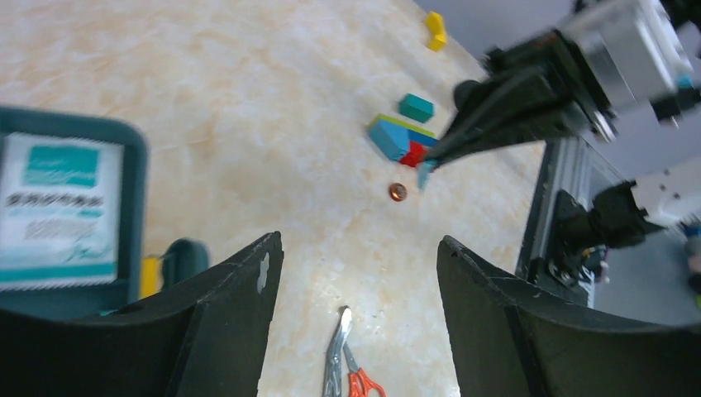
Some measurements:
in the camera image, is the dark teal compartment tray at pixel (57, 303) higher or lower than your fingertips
In the camera image, the dark teal compartment tray at pixel (57, 303) appears lower than the fingertips.

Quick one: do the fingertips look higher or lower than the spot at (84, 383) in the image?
The fingertips are higher in the image.

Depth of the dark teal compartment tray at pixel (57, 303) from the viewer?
206 mm.

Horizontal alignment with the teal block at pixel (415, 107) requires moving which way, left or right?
It's right for the teal block at pixel (415, 107).

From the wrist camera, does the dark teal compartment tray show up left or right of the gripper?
Should be left.

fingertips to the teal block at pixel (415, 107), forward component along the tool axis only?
I'd say 382 mm.

